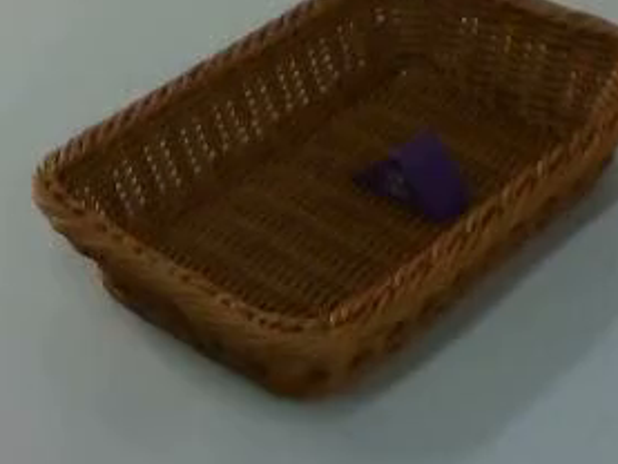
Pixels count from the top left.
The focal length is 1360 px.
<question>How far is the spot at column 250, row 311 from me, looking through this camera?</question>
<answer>22.0 inches.</answer>
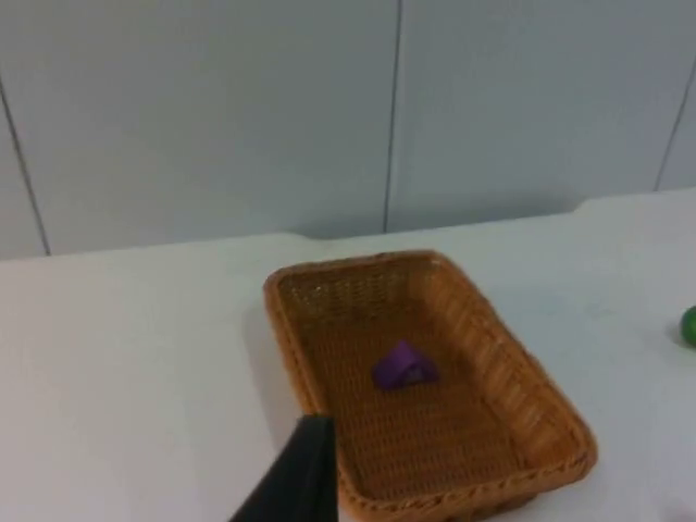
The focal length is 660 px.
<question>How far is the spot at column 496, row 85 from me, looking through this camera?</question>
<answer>31.8 inches.</answer>
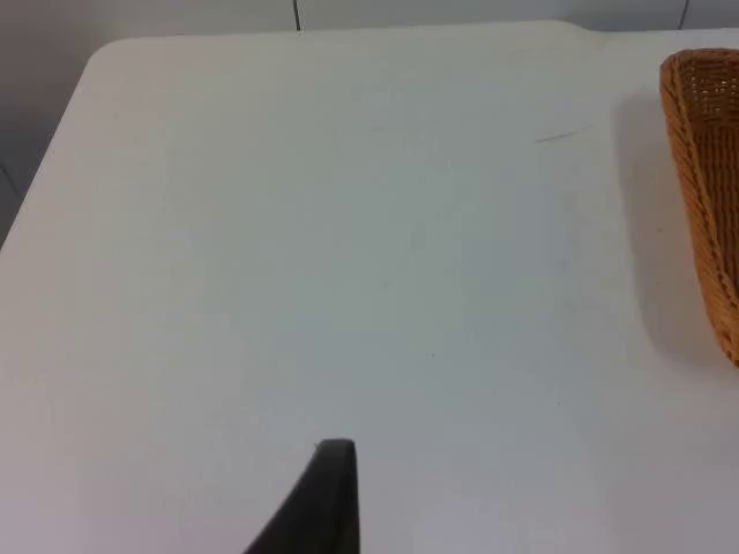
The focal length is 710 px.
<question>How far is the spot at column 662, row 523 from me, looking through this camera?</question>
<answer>15.8 inches.</answer>
